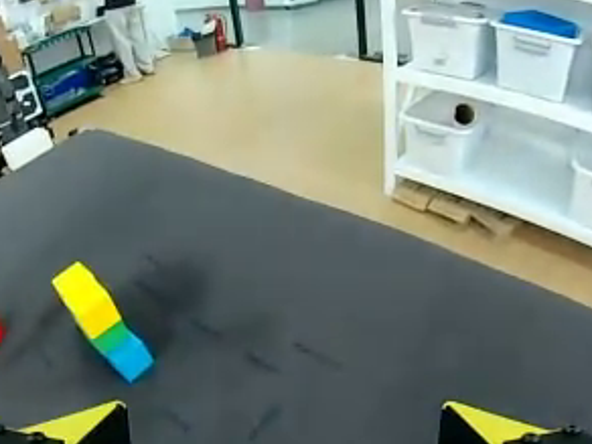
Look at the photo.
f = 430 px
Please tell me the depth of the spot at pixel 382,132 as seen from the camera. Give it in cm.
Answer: About 232 cm
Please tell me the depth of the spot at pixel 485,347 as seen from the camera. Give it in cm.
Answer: About 33 cm
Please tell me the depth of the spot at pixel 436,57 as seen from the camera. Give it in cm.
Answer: About 135 cm
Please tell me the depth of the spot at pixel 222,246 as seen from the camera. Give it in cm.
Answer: About 48 cm
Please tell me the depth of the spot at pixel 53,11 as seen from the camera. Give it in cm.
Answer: About 355 cm
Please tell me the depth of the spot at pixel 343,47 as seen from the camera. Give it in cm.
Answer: About 358 cm
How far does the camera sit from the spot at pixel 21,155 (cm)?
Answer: About 230 cm
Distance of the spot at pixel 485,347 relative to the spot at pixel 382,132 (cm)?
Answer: About 211 cm
